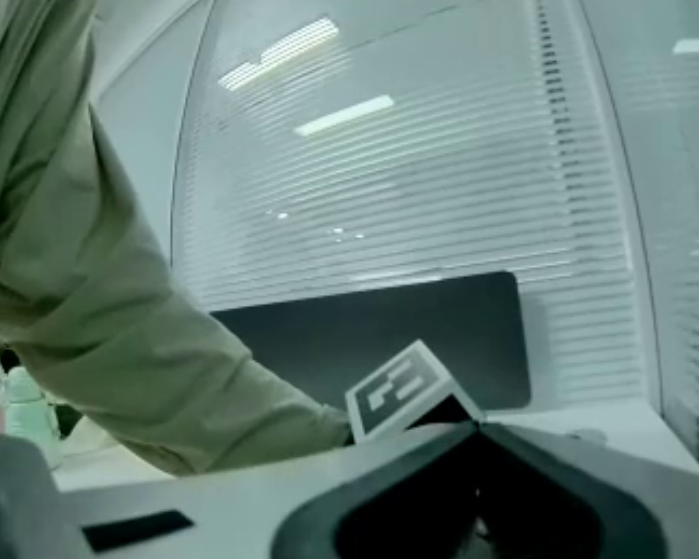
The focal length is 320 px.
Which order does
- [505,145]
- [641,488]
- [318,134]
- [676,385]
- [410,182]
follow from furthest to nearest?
[318,134], [410,182], [505,145], [676,385], [641,488]

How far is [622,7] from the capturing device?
32.6 cm

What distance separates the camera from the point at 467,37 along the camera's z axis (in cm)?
52.7

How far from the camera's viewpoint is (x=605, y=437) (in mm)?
329

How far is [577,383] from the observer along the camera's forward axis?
0.429 meters

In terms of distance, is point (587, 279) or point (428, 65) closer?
point (587, 279)

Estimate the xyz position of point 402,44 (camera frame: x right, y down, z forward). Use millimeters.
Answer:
(77, -502, 607)

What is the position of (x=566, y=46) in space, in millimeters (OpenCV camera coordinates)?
(360, -439, 419)

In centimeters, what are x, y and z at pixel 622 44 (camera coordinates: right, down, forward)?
(43.0, -42.0, 34.2)

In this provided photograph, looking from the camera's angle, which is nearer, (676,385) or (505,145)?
(676,385)

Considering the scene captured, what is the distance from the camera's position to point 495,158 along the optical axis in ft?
1.642

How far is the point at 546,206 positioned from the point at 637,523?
52.4 cm

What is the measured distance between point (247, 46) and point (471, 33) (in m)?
0.695

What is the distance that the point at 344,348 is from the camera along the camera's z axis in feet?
2.031

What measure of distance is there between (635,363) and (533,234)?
0.911 ft

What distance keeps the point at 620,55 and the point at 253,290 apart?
0.906 metres

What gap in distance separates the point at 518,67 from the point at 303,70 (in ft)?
1.724

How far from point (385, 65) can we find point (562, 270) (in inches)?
21.98

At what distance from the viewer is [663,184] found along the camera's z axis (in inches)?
12.62

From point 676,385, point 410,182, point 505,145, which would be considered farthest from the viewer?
point 410,182

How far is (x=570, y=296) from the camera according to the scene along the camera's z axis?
0.435 m

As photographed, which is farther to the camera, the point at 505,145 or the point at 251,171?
the point at 251,171

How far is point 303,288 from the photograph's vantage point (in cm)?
72.8
